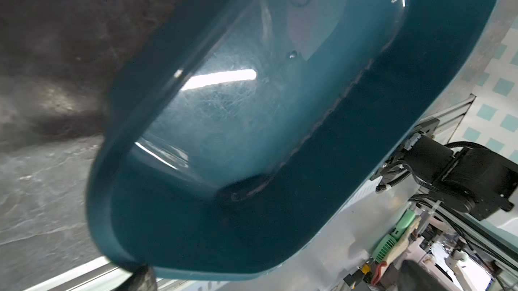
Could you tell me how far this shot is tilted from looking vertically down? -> approximately 49 deg
